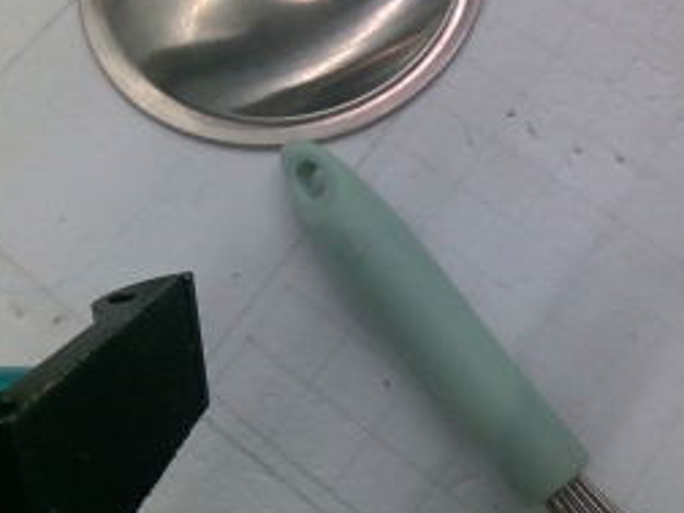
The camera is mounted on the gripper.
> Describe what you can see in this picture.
A pale green handle with metal wires at its end lies on a white, line-marked surface near a round, shiny metal object, with a dark gripper part at the lower left.
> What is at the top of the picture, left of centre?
It is a round, shiny metal object with a flat rim, like a bowl or dish, partly cut off by the edge.
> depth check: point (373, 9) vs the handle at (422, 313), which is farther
Point (373, 9).
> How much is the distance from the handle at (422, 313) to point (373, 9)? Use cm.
About 10.9 centimeters.
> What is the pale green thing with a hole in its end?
A utensil handle, possibly a whisk's
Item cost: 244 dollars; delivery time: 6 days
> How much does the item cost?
The item costs 244 dollars.
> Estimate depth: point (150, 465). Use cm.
About 8.1 centimeters.
